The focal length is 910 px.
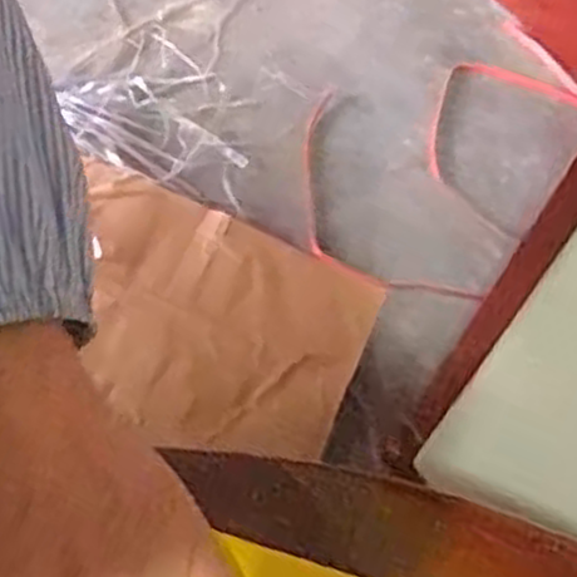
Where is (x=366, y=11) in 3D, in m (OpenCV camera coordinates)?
(0.102, -0.354, 1.151)

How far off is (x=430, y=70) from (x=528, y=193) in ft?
0.678

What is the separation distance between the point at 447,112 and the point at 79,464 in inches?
34.69

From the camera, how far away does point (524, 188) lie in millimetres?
1044

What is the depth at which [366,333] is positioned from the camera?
0.925 metres

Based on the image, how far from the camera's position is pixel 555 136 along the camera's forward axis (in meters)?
1.069

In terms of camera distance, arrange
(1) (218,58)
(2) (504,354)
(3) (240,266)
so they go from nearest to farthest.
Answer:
(2) (504,354)
(3) (240,266)
(1) (218,58)

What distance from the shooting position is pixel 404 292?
0.955 metres

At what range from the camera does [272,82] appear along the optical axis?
107.6 centimetres

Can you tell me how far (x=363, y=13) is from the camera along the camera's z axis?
1150 millimetres

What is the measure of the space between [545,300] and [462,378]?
8.6 cm

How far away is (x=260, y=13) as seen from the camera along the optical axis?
1.138 m

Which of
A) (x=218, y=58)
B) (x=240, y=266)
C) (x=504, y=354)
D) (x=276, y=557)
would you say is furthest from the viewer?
(x=218, y=58)

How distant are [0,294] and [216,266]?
653 mm

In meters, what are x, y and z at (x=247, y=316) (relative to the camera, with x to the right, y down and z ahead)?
(-0.041, 0.027, 0.923)

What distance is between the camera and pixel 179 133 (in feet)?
3.301

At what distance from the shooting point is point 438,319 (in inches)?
37.29

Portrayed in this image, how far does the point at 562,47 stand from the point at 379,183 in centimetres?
30.5

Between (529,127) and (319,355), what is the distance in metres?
0.390

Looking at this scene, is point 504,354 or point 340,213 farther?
point 340,213

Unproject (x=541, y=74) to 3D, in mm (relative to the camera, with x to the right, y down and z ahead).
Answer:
(308, -263, 1134)

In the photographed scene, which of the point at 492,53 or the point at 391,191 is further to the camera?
the point at 492,53

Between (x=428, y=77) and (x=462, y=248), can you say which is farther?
(x=428, y=77)
